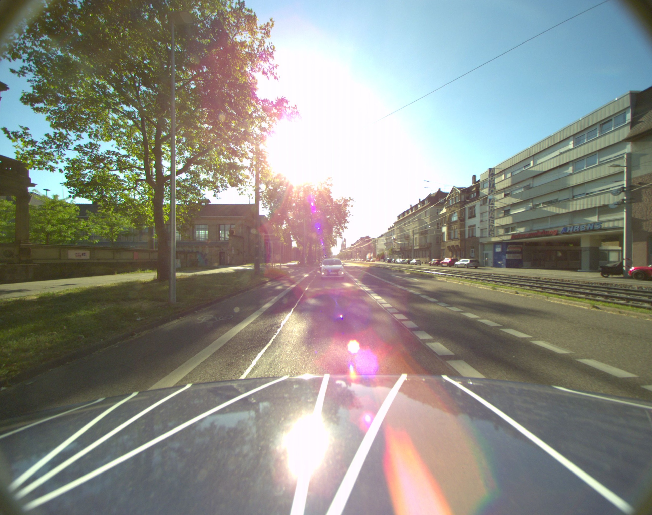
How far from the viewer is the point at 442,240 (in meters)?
53.3

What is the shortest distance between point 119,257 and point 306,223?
36.9 metres

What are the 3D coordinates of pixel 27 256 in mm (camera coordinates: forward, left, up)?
(10638, 13919, 146)

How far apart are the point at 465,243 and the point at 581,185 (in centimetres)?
2063

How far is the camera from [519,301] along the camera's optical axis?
7917 millimetres

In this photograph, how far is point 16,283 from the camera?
1021 centimetres

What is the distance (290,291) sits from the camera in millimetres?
11449

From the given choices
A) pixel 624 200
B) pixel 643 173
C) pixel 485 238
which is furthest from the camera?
pixel 485 238

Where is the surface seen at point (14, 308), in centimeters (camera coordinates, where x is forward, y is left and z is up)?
(612, 835, -130)

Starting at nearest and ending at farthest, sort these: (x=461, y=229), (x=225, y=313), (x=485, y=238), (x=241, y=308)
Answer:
(x=225, y=313)
(x=241, y=308)
(x=485, y=238)
(x=461, y=229)

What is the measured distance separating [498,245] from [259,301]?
131 ft

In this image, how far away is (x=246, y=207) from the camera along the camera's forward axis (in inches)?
1618

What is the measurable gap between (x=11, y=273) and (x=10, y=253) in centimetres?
92

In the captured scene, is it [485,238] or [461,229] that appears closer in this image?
[485,238]

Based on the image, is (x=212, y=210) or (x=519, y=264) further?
(x=212, y=210)

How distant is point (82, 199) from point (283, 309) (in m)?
15.0

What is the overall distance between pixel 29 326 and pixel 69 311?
134cm

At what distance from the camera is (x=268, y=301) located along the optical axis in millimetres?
8831

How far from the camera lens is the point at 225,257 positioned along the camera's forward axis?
34311mm

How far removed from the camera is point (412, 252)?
238 ft

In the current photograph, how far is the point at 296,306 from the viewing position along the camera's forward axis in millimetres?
7978

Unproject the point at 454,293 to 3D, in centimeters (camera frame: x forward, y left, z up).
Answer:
(976, -542, -143)
